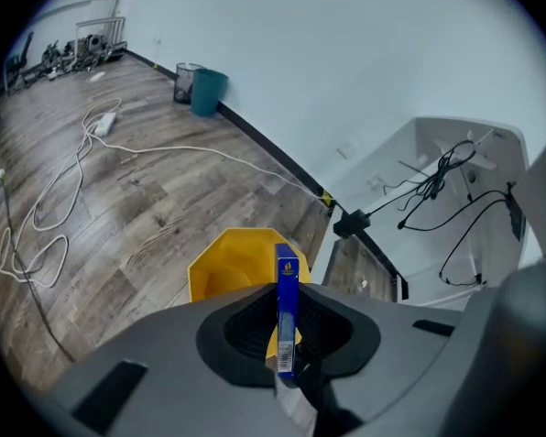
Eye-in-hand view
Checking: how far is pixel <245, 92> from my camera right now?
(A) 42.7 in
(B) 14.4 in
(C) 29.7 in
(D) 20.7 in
C
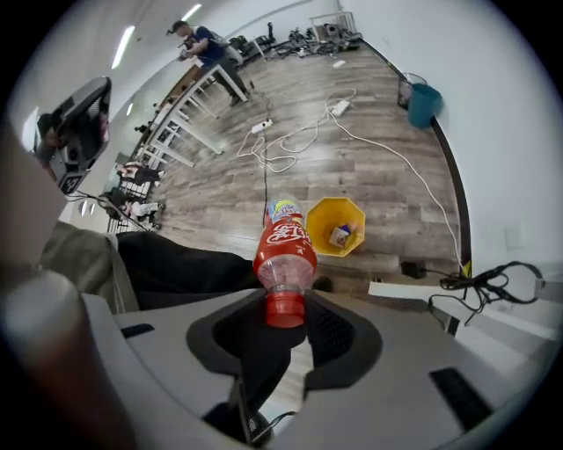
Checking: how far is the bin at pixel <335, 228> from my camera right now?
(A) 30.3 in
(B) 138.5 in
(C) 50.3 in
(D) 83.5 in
A
